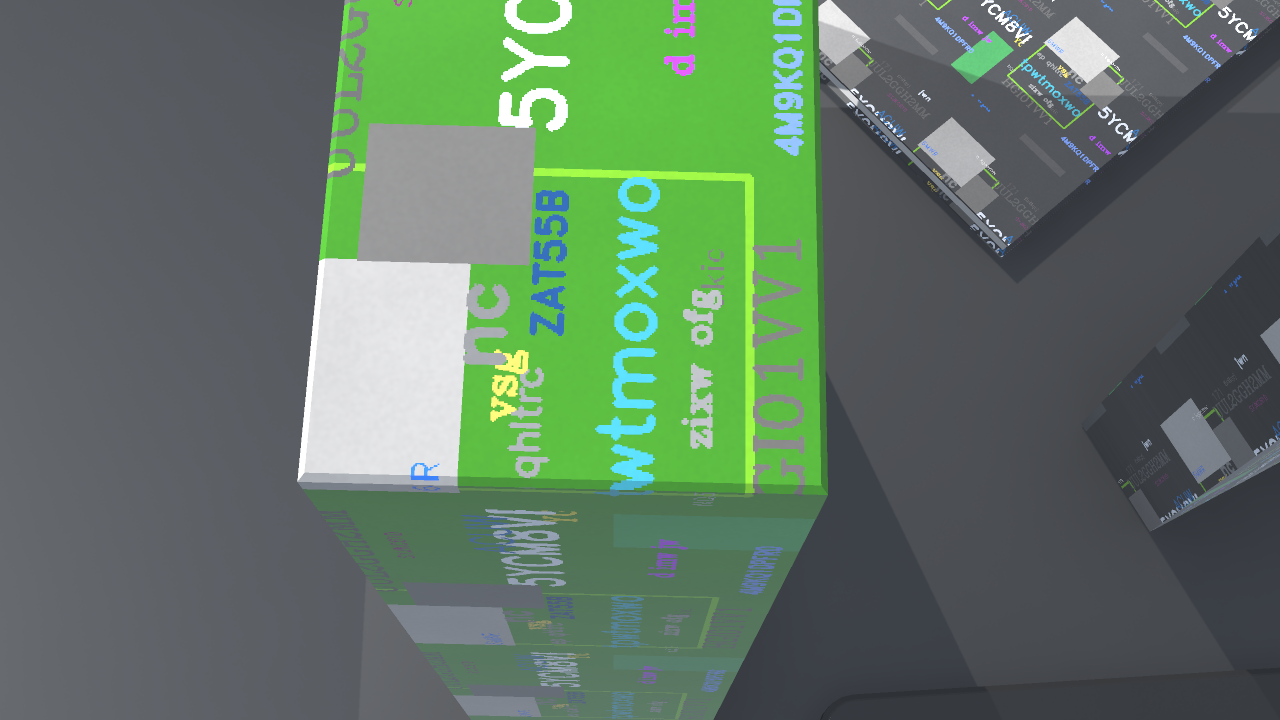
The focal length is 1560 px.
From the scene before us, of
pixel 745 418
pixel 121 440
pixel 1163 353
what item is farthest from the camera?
pixel 121 440

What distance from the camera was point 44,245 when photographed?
0.482 metres

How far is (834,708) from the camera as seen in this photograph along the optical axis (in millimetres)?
431

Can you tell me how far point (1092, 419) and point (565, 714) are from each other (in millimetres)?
197

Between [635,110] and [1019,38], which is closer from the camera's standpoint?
[635,110]

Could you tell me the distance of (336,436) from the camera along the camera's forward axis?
0.163 meters

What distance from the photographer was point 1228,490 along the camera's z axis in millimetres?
462

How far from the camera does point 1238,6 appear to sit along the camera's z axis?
50.6 cm

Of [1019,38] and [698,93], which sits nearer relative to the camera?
[698,93]

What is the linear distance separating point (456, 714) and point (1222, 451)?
0.217 m

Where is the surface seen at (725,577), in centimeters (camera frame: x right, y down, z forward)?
(1.1, 2.8, 20.3)

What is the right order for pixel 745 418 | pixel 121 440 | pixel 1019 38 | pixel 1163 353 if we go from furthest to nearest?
pixel 1019 38, pixel 121 440, pixel 1163 353, pixel 745 418

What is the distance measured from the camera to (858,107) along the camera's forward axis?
1.645ft

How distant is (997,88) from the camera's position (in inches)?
19.47

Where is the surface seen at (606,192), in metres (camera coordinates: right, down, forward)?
(-0.004, -0.019, 0.173)

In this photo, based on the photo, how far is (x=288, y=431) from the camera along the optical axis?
46.3 cm

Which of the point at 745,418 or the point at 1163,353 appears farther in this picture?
the point at 1163,353

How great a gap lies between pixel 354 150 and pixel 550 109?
0.074ft

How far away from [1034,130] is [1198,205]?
0.189 feet

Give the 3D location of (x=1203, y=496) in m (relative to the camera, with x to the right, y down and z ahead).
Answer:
(0.155, 0.037, 0.427)

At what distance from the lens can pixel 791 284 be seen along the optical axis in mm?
169

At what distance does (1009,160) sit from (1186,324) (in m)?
0.117

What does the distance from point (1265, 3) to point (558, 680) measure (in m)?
0.352
